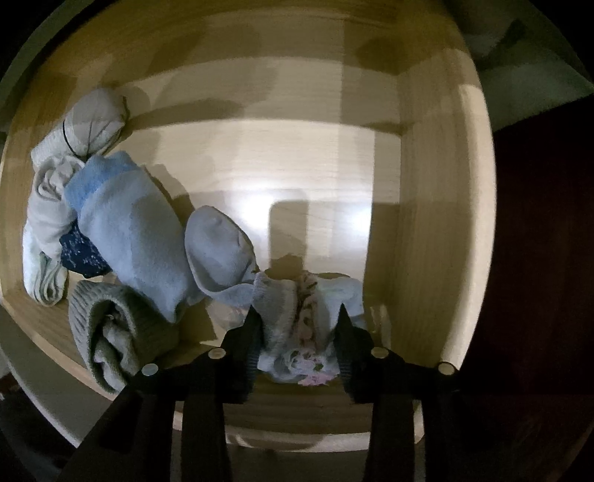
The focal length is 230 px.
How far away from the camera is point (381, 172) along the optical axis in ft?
0.42

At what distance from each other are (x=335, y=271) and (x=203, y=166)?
0.343ft

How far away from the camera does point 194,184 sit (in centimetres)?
13.1

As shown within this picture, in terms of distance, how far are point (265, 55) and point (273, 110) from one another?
52 mm

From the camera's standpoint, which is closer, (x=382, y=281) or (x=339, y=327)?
(x=339, y=327)

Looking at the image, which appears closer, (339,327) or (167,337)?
(339,327)

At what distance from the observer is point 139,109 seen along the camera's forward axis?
126 mm

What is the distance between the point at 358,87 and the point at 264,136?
7.3 centimetres

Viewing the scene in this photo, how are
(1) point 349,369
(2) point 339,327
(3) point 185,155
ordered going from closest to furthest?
(1) point 349,369, (2) point 339,327, (3) point 185,155

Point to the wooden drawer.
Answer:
[427,223]

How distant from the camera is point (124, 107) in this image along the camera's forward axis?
12.5 centimetres

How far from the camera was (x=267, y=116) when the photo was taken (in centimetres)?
12.5

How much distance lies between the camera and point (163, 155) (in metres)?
0.13

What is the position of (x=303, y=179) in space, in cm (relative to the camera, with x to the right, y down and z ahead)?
(0.6, -4.2, 12.8)

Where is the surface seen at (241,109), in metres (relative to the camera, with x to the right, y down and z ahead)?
(-0.034, -0.091, 0.125)

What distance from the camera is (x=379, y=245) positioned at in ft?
0.43

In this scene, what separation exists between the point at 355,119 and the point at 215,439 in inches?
6.52

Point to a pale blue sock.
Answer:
(130,230)

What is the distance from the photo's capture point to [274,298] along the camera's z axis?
11.2 cm
